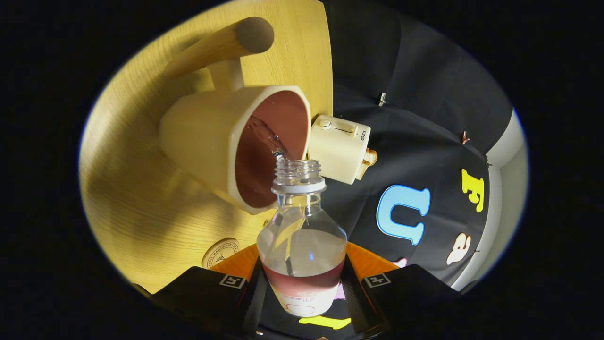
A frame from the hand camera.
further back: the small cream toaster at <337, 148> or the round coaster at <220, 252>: small cream toaster
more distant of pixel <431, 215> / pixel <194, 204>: pixel <431, 215>
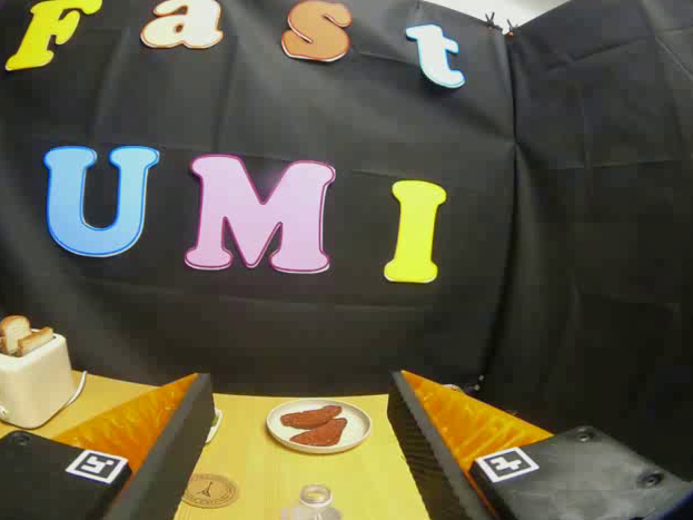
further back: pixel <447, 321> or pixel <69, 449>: pixel <447, 321>
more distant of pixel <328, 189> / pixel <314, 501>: pixel <328, 189>
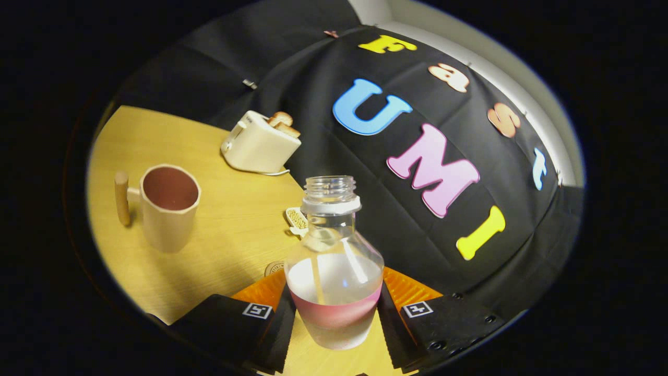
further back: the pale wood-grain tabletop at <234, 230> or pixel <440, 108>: pixel <440, 108>
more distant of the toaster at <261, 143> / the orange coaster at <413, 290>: toaster
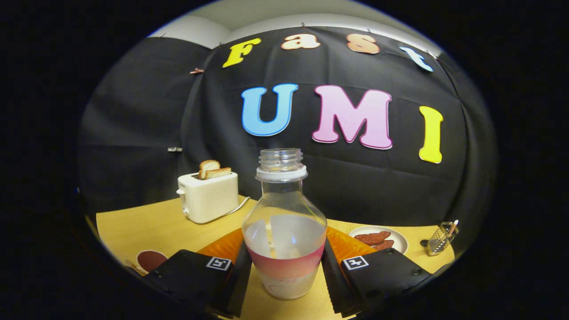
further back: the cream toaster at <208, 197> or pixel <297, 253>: cream toaster at <208, 197>
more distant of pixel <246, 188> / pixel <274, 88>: pixel <246, 188>
